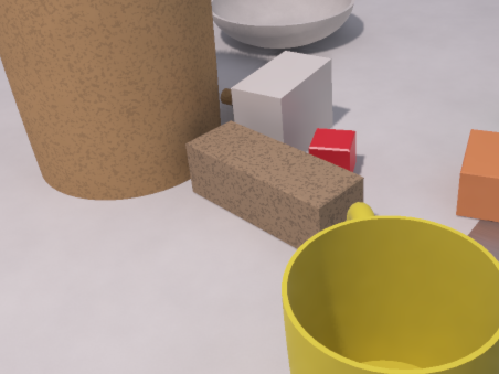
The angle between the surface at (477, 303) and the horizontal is 88°.
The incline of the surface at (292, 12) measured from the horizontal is 31°.
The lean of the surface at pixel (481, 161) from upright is 90°.
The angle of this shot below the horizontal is 33°.
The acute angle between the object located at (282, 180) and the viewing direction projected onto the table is 41°.
